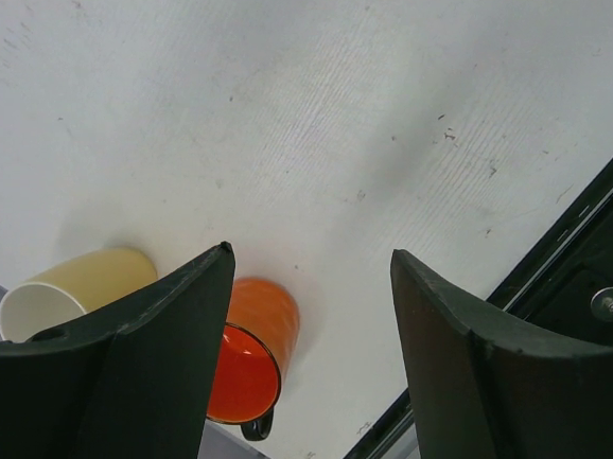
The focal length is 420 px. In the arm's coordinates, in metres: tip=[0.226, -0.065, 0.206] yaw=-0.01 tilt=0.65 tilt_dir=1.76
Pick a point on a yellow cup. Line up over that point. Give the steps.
Yellow cup: pixel (76, 289)
Going straight down, the gripper lands at: (356, 170)
Offset right in the picture ≈ -0.190 m
Offset up in the picture ≈ -0.076 m
Picture right, in the arm's axes = (cos(yaw), sin(yaw)) = (cos(-0.01), sin(-0.01)) = (1.000, -0.010)
Picture up, in the arm's axes = (-sin(yaw), cos(yaw)) = (0.010, 1.000)
Move = offset right × picture right + offset up × picture up = -0.190 × (1.000, -0.010) + (-0.076) × (0.010, 1.000) = (-0.191, -0.074) m
New position = tip + move = (0.226, -0.065) + (-0.191, -0.074) = (0.035, -0.139) m
Distance to move = √((-0.191)² + (-0.074)²) = 0.205 m
Already lined up (within 0.02 m)? 0.205 ≥ 0.02, so no
